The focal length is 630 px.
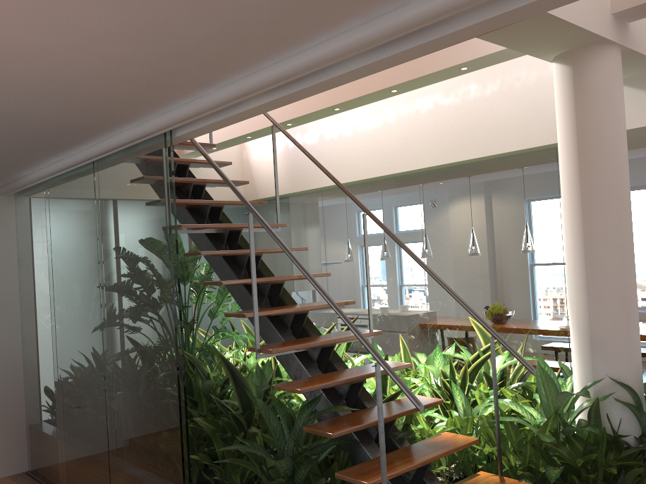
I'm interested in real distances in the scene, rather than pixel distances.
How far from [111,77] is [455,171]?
120 inches

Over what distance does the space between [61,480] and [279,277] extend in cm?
239

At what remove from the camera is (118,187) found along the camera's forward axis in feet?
11.8

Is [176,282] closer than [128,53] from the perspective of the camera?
No

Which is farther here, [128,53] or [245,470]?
[245,470]

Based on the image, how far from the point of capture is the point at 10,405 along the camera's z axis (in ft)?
16.7

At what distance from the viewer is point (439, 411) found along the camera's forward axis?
4.09 m

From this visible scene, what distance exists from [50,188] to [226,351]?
2.23 metres

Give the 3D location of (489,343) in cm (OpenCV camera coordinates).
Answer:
(109, 67, 409)

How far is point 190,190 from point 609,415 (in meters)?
2.79

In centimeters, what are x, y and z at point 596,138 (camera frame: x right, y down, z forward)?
(134, -51, 306)

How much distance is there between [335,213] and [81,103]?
335 centimetres

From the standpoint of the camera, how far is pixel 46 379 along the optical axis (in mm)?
4734

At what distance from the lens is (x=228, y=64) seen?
7.68ft

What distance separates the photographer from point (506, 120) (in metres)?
4.33

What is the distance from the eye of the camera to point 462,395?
350 cm

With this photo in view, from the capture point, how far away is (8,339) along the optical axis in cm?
511

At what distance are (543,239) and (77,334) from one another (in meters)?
3.21

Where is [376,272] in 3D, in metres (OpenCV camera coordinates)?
(0.47, 0.27, 5.50)

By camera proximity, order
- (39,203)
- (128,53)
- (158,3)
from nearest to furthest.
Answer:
1. (158,3)
2. (128,53)
3. (39,203)

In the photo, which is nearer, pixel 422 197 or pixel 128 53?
pixel 128 53

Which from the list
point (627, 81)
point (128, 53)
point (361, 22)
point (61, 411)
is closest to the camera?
point (361, 22)

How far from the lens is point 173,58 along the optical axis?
2.24 metres
